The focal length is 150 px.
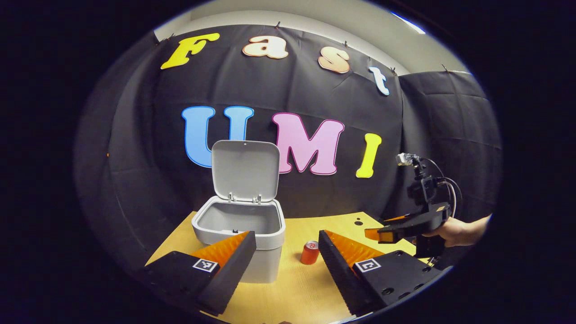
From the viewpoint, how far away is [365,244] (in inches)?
21.60

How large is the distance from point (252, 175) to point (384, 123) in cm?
88.7

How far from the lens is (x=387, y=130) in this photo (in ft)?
2.549

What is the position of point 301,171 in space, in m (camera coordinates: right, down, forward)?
(0.064, 0.025, 0.694)

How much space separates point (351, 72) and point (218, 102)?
760 millimetres

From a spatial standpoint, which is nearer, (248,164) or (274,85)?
(248,164)

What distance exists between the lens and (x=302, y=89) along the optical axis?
1.935 ft

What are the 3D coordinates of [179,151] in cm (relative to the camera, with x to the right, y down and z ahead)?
(-50.9, -8.1, 53.0)

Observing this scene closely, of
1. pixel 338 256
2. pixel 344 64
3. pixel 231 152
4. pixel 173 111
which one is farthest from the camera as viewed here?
pixel 344 64

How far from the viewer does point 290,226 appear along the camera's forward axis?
71.5cm

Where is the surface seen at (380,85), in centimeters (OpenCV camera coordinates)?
(63.2, -63.0, 67.5)

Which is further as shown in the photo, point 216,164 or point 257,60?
point 257,60

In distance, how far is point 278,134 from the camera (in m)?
0.614

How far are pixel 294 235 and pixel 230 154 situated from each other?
0.531m

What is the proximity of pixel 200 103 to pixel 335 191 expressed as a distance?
86.8 cm

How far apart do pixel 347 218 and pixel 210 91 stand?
1104mm

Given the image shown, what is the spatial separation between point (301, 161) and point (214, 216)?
0.463 meters

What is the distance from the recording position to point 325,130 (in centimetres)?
66.4

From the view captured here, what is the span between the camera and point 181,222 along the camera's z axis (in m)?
0.628

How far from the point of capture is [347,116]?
2.230 feet

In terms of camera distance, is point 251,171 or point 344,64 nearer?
point 251,171

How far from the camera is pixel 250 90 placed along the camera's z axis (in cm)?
53.2

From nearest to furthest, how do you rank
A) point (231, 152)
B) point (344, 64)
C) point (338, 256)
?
point (338, 256), point (231, 152), point (344, 64)
